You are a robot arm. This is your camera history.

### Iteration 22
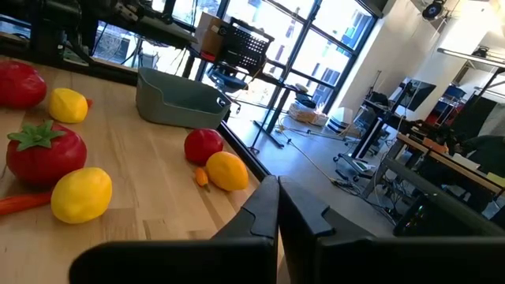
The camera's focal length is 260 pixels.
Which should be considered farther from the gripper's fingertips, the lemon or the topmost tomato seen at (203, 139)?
The topmost tomato.

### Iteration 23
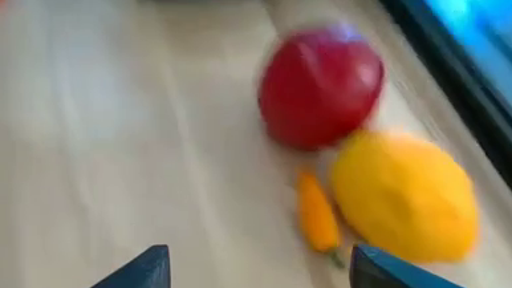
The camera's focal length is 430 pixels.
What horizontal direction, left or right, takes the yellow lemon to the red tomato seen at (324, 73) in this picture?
Left.
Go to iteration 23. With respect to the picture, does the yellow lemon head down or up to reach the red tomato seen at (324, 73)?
Up.
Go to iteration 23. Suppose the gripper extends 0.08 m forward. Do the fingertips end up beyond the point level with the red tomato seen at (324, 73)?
No.
